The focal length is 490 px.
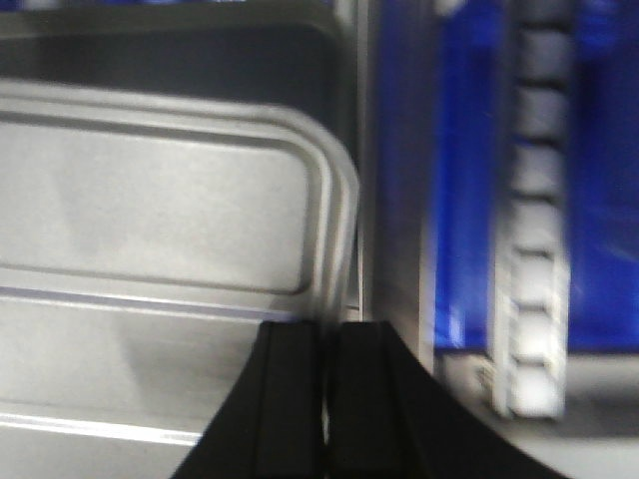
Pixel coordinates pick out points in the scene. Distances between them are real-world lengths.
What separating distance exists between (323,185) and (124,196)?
47 millimetres

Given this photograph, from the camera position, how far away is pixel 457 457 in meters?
0.064

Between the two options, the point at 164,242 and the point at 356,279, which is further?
the point at 356,279

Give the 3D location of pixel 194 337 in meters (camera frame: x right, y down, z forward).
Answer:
(-0.032, 0.030, 0.127)

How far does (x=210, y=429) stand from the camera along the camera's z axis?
0.074 m

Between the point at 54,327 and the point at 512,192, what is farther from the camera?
the point at 512,192

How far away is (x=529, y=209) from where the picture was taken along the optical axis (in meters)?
0.292

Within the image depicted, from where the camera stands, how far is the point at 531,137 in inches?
11.31

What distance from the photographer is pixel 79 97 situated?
10.7 cm

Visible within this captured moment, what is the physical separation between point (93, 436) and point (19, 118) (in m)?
0.091

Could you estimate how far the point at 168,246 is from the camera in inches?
4.72

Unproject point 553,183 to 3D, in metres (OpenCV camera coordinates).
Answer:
(0.136, -0.023, 0.289)

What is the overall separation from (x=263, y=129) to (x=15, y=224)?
6.6 cm

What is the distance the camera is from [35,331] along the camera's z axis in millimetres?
130

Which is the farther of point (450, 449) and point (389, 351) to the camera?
point (389, 351)

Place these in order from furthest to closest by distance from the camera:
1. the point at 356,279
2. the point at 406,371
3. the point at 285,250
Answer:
1. the point at 356,279
2. the point at 285,250
3. the point at 406,371

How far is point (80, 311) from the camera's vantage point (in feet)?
0.418

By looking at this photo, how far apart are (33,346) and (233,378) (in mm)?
54

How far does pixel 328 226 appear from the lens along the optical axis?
0.378 ft

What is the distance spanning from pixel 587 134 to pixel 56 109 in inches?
11.82

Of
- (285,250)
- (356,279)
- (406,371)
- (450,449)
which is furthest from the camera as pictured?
(356,279)

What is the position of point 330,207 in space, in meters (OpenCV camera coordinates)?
(0.003, -0.004, 0.114)

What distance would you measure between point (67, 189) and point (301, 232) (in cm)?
5.6
